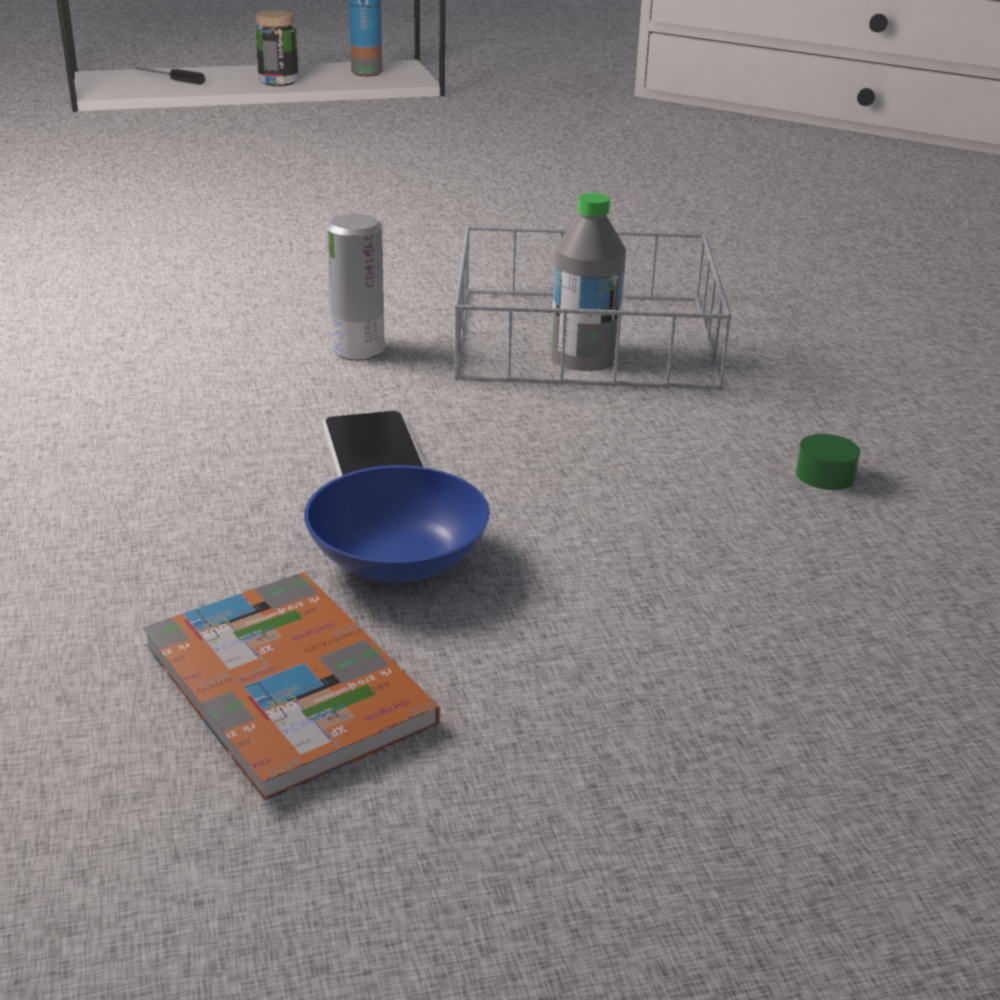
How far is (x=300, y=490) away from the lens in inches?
42.16

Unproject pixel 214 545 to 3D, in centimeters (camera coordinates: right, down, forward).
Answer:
(-21.8, 3.5, 99.7)

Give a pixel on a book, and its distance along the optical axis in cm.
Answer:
[289,682], 83.6 cm

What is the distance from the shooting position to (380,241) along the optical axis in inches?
48.77

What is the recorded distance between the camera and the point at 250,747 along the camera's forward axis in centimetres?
78.2

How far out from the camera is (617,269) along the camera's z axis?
1.24 metres

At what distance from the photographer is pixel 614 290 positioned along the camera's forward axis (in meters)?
1.25

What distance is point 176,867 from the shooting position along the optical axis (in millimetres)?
720

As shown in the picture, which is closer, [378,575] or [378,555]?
[378,575]

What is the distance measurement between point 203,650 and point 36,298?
2.274 ft

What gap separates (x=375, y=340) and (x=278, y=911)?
0.69 m

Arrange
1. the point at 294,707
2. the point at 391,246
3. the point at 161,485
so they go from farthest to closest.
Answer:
1. the point at 391,246
2. the point at 161,485
3. the point at 294,707

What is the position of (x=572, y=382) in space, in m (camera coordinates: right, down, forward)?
(0.069, -0.112, 1.249)

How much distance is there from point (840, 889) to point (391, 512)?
456 mm

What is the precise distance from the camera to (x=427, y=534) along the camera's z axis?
3.314 ft

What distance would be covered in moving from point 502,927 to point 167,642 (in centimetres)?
31.3

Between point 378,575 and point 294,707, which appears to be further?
point 378,575

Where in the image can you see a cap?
[827, 461]

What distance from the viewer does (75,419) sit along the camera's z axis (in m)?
1.17
